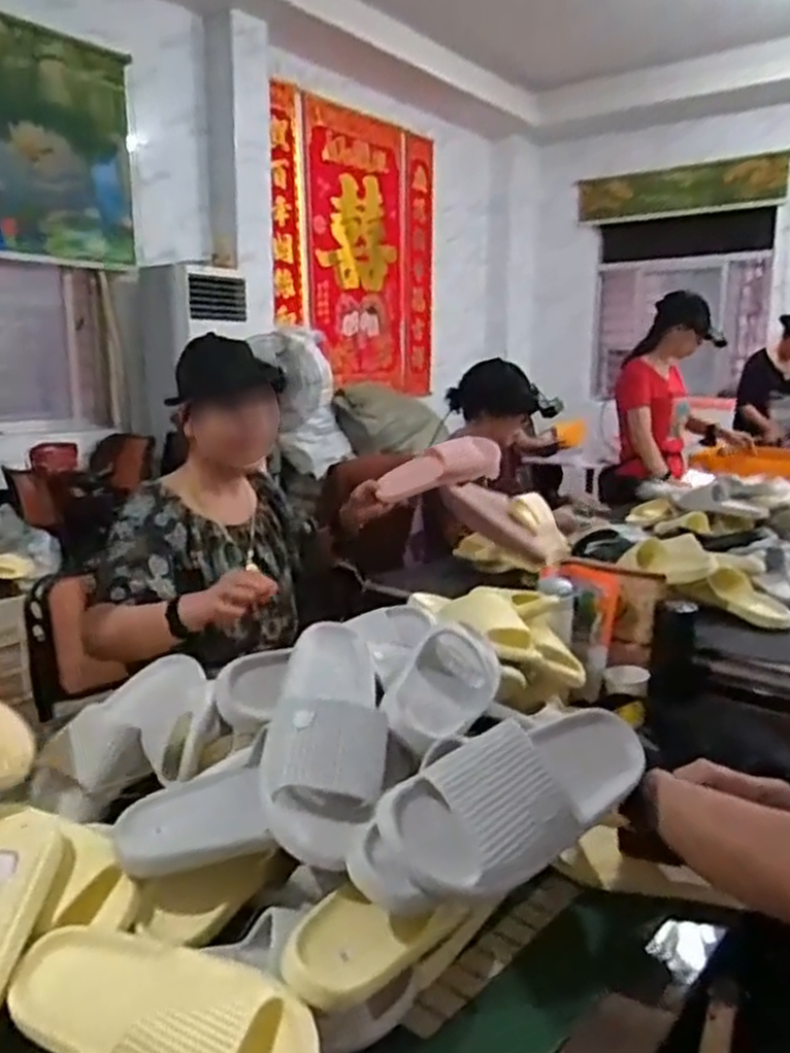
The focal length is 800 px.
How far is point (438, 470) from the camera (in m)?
1.663
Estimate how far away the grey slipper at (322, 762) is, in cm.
78.5
